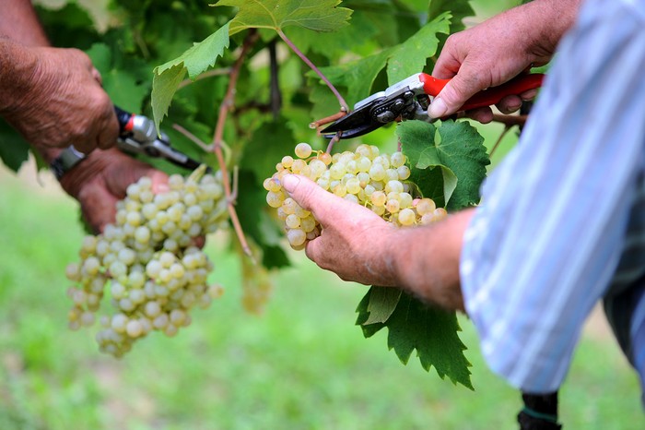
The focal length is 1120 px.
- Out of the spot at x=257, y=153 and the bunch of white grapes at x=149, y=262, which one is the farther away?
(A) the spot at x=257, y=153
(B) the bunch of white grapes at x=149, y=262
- (A) the spot at x=257, y=153
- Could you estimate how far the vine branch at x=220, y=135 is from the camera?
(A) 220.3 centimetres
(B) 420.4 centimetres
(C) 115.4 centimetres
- (C) 115.4 centimetres
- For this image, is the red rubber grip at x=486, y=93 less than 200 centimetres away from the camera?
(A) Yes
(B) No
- (A) Yes
